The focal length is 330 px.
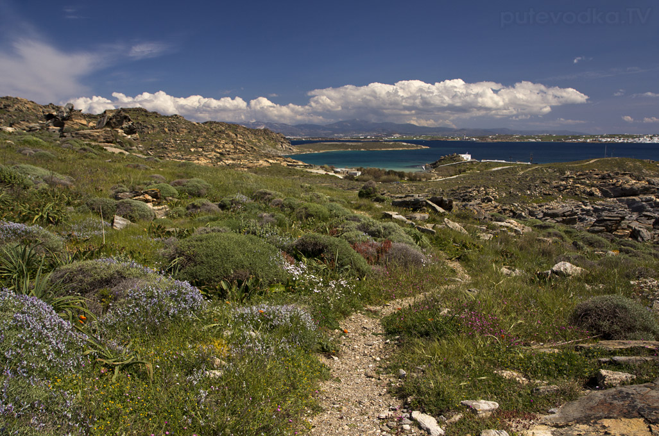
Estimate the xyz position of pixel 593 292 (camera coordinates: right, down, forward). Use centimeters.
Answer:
(538, 152, 668)

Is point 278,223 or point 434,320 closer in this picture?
point 434,320

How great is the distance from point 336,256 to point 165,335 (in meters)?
3.93

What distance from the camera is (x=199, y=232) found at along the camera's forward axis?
764 cm

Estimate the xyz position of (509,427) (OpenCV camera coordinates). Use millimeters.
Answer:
(1649, 1922, 3004)

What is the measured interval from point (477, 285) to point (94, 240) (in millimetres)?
8126

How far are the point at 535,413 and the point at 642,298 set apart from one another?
553 centimetres

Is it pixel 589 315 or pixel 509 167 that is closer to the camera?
pixel 589 315

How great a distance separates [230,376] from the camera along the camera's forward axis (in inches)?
127

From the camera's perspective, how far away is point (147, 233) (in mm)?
7738

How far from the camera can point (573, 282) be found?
24.3 feet

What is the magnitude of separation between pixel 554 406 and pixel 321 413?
2.34 m

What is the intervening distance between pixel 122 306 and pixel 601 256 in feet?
45.7

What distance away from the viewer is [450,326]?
191 inches

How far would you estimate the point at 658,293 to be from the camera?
6789 millimetres

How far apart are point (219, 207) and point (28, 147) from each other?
14995mm

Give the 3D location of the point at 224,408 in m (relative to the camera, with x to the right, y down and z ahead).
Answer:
(-0.90, 1.65, 2.84)

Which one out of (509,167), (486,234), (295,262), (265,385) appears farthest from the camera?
(509,167)

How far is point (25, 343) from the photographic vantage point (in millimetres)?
2770

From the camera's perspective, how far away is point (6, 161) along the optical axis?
487 inches

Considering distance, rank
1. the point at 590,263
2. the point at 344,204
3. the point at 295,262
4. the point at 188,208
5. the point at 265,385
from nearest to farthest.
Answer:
the point at 265,385 < the point at 295,262 < the point at 590,263 < the point at 188,208 < the point at 344,204

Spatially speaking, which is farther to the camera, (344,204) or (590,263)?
(344,204)

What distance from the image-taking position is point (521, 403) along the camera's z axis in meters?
3.30
